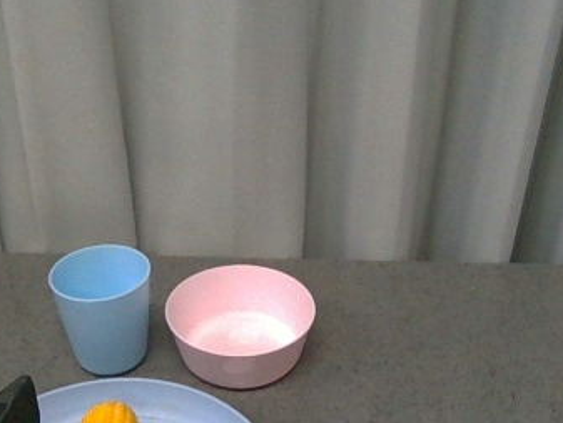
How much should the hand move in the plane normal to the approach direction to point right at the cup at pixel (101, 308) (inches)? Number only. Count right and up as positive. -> -4.4, -8.4
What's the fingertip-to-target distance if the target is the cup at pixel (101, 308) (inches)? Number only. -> 15.7
